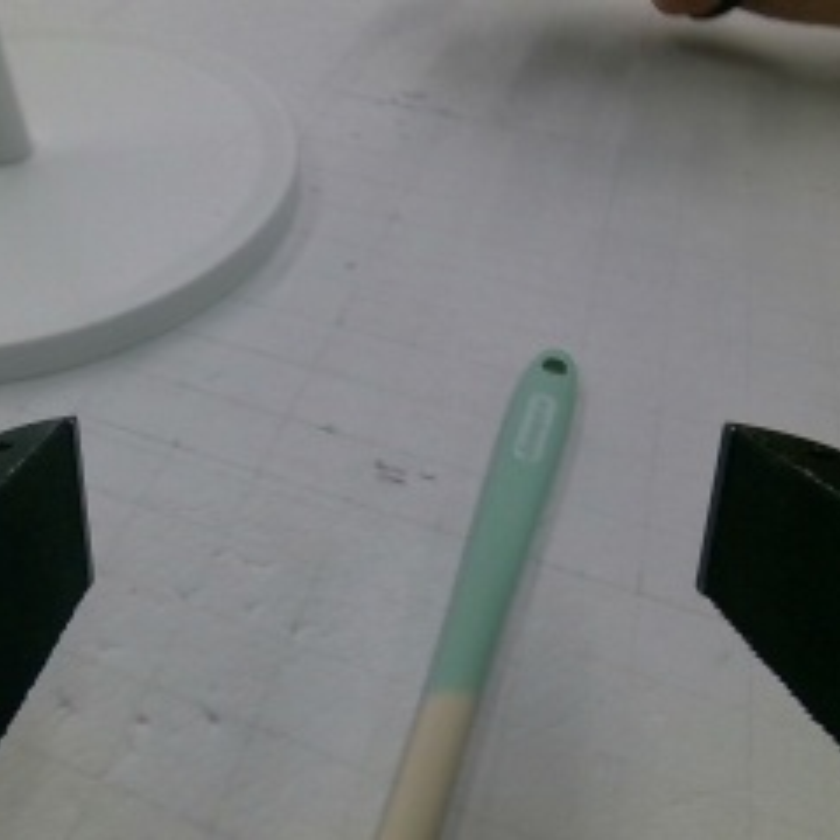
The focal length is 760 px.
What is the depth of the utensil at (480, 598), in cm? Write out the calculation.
Physical size ≈ 1.3 cm
Opposite edges: (453, 590), (510, 607)
Size in the image = √((510 − 453)² + (607 − 590)²) = 59 px
Distance from the camera = focal length × physical size ÷ size in the image = 760 × 1.3 ÷ 59 = 16.7 cm
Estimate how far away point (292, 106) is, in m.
0.322
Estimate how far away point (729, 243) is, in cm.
26.3
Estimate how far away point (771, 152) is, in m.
0.301
